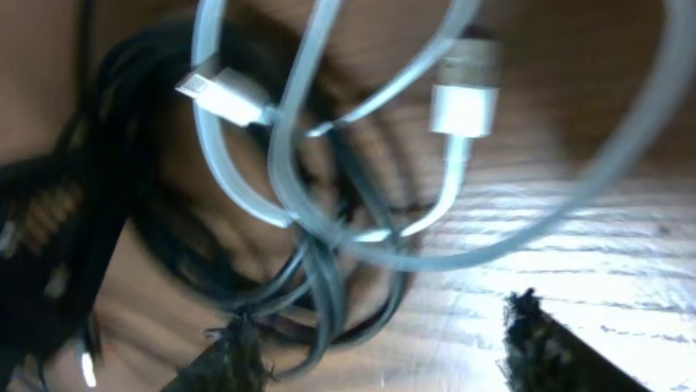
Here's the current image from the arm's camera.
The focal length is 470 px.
I need the actual distance from the spot at (326, 229) to the spot at (20, 84), not the on-screen one. Report lengths in cm. Somewhere around 19.2 cm.
Is distance camera to the spot at (47, 249) smaller than 40 cm? Yes
the depth at the spot at (295, 295) in cm? Roughly 18.2 cm.
When you look at this picture and think about how far things are from the camera, which would you say is nearer, the spot at (319, 87) or the spot at (190, 262)? The spot at (319, 87) sits closer.
How far from the camera would you say the spot at (235, 308) is in cm? Around 20.3 cm.
